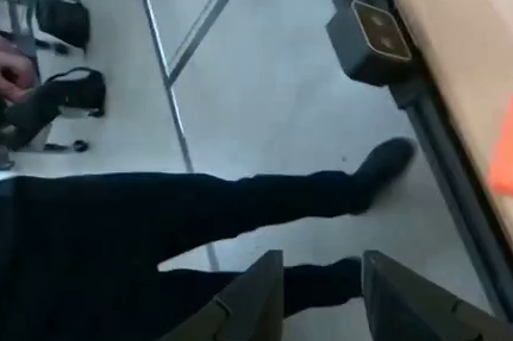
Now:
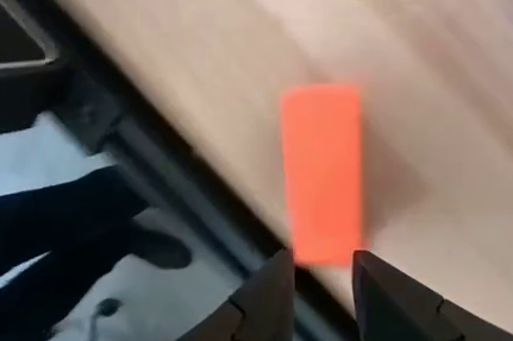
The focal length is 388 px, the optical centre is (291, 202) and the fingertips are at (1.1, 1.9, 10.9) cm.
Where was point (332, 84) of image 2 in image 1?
out of view
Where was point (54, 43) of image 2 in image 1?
[410, 52]
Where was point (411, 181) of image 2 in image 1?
out of view
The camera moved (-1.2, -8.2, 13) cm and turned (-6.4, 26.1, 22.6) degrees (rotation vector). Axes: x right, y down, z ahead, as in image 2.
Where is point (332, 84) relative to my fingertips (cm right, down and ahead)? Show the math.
Same point in image 1: out of view, so can't triangulate
Depth by eye ~ 11.3 cm
Right of the camera = (x - centre x) * depth / focal length = (332 - 291) * 11.3 / 388 = 1.2 cm
Down from the camera = (y - centre y) * depth / focal length = (84 - 202) * 11.3 / 388 = -3.4 cm
Offset = (right, down, depth) - fingertips = (1.2, -3.4, 11.3) - (1.1, 1.9, 10.9) = (0.1, -5.3, 0.4) cm
Between the fingers? no
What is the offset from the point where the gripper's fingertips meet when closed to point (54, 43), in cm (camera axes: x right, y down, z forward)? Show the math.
Same point in image 1: (410, 52)
Lens distortion: small
Corrected for the turn = (410, 52) rotated by (6.4, -26.1, -22.6) degrees = (155, -1)
Shift in x = 155 - 54 = 101 px
Pixels from centre = 155 - 291 = -136 px
Depth = (focal length * move right - pixels from centre * move ahead) / shift = (388 * (-1.2) - (-136) * 13) / 101 = (-465.6 - (-1768)) / 101 = 1302.4 / 101 = 12.9 cm
Right of the camera = (x - centre x) * depth / focal length = (54 - 291) * 12.9 / 388 = -7.9 cm
Down from the camera = (y - centre y) * depth / focal length = (43 - 202) * 12.9 / 388 = -5.3 cm
Offset = (right, down, depth) - fingertips = (-7.9, -5.3, 12.9) - (1.1, 1.9, 10.9) = (-9.0, -7.2, 2.0) cm
Between the fingers? no
